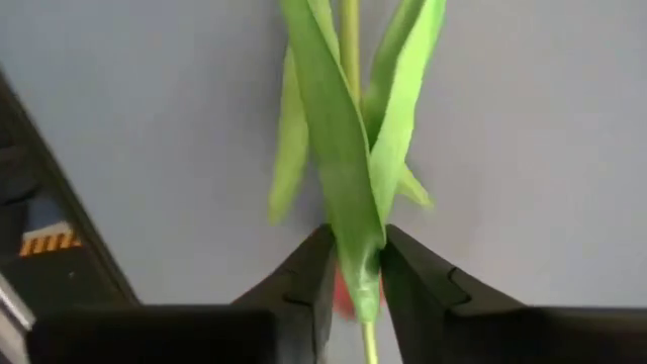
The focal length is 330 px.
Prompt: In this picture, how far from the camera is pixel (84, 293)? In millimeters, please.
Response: 217

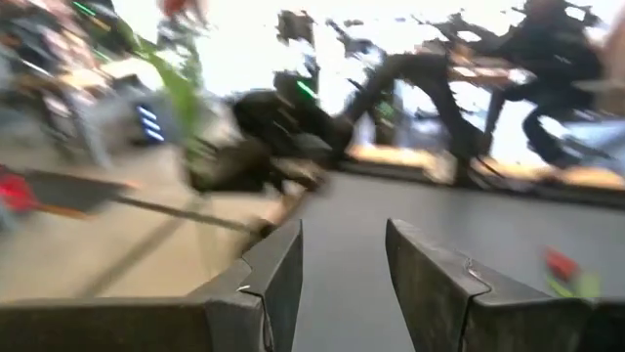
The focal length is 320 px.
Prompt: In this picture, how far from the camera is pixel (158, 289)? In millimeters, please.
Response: 1680

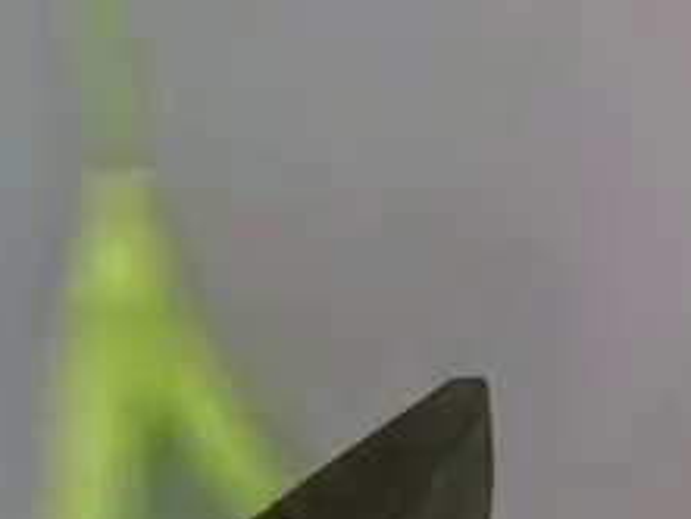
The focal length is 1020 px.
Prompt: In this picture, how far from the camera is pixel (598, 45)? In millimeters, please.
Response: 219

